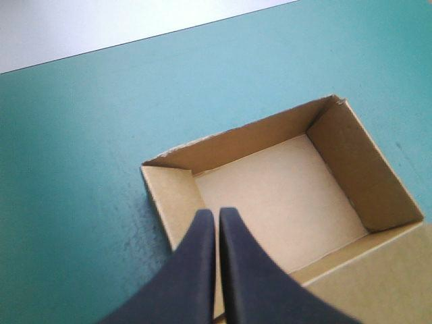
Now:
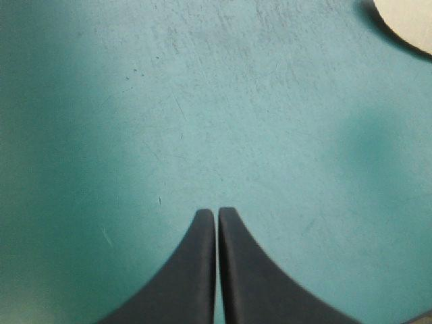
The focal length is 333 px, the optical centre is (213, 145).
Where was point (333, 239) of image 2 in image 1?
out of view
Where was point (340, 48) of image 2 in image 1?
hidden
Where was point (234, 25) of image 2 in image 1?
hidden
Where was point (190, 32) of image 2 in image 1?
hidden
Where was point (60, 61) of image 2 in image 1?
out of view
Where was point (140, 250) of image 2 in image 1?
out of view
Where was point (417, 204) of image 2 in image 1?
out of view
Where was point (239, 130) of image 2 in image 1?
out of view
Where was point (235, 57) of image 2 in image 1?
hidden
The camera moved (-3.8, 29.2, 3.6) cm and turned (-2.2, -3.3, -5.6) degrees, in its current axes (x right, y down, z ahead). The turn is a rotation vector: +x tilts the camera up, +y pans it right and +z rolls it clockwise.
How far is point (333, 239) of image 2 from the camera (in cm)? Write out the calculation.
Match in image 1: out of view, so can't triangulate
Depth by eye ≈ 31.7 cm
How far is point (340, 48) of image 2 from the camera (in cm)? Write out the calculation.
Match in image 1: hidden, so can't triangulate
Depth by eye ≈ 40.8 cm
